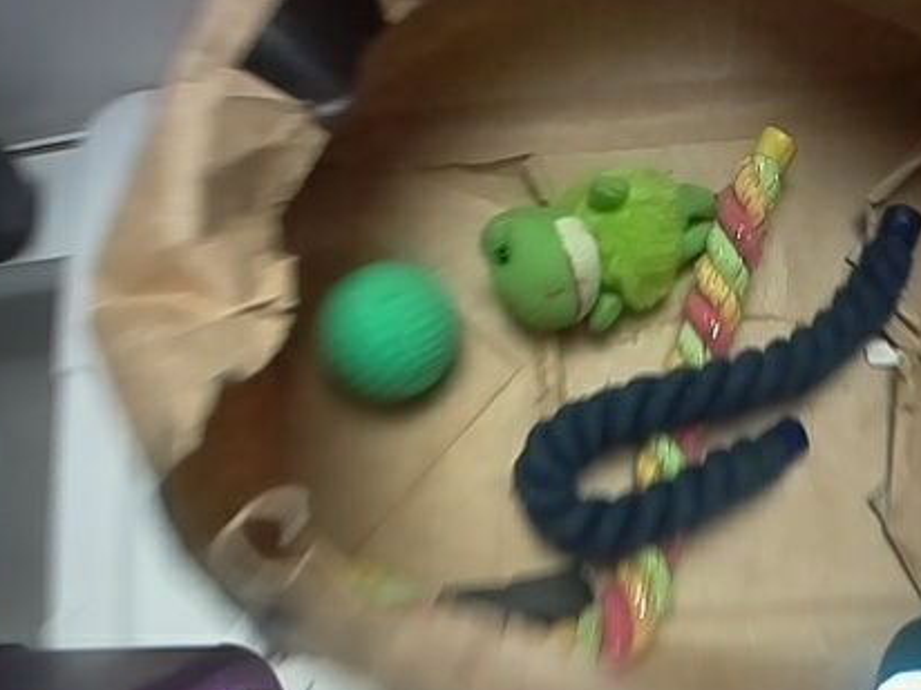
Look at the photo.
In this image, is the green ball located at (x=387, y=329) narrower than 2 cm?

nope

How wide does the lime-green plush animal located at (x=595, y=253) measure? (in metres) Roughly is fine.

0.04 m

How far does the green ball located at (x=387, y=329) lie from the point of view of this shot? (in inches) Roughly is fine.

8 in

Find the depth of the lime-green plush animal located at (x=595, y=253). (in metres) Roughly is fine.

0.21 m

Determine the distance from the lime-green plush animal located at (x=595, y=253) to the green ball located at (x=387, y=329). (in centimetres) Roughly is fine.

6 cm

